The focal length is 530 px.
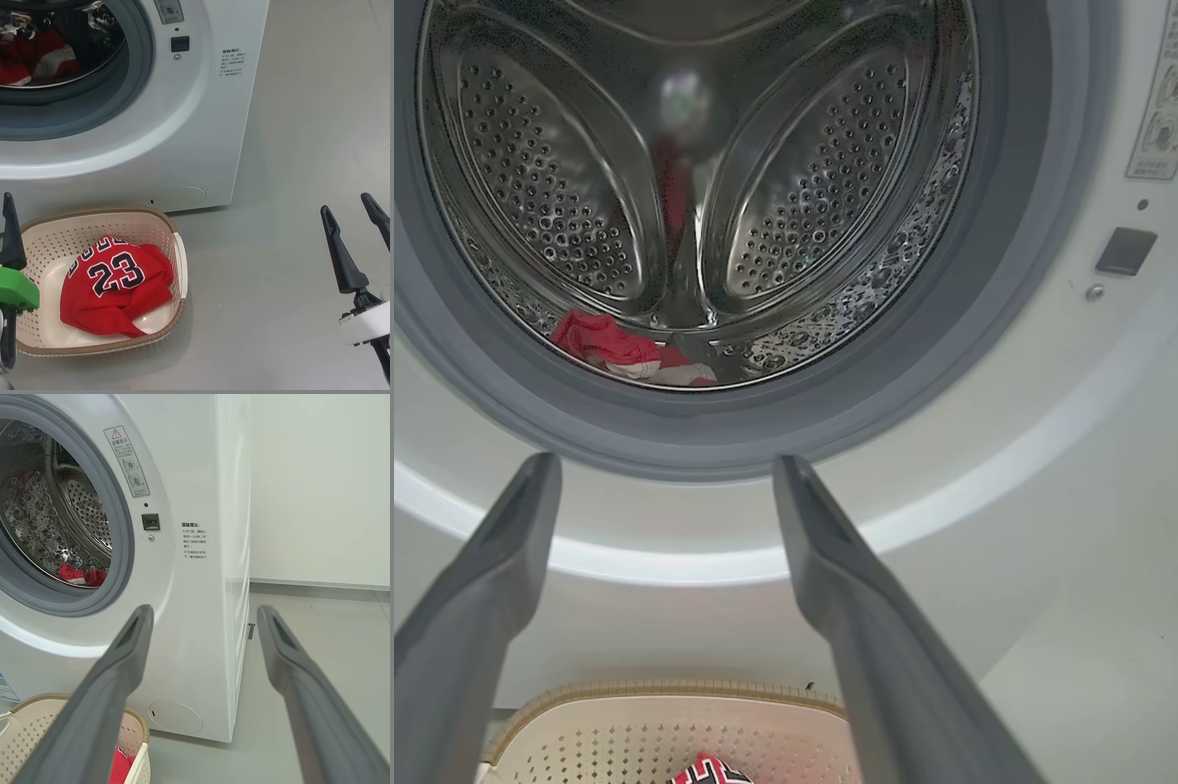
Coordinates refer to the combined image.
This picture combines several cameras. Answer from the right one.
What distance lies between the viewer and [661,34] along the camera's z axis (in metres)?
0.473

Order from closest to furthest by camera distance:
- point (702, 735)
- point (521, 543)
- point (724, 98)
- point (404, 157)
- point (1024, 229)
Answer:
point (521, 543) → point (404, 157) → point (1024, 229) → point (702, 735) → point (724, 98)

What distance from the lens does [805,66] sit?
497 mm

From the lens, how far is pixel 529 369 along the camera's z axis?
10.77 inches

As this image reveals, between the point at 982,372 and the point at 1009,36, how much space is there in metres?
0.152

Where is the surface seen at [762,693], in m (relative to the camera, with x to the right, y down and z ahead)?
(-0.017, 0.218, 0.375)

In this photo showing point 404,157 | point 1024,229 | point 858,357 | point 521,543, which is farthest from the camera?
point 858,357

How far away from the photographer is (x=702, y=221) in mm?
567

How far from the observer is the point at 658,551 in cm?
33.8

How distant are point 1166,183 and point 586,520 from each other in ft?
1.116

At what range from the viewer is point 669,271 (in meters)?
0.603

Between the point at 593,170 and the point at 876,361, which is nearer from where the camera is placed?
the point at 876,361

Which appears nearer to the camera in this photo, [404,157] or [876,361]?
[404,157]

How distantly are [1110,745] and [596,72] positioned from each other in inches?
33.48

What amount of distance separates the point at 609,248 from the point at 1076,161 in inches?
18.66

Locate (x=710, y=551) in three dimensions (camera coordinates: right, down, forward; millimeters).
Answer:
(-49, 107, 345)

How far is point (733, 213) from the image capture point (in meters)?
0.560

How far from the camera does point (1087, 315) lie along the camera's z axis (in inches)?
11.69

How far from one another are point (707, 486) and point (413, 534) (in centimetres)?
17.8

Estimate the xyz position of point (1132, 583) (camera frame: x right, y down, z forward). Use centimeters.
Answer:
(47.1, 26.6, 80.9)

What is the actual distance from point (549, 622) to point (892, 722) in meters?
0.351

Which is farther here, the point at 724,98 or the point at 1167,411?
the point at 724,98

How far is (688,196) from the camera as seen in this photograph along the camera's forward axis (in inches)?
21.94
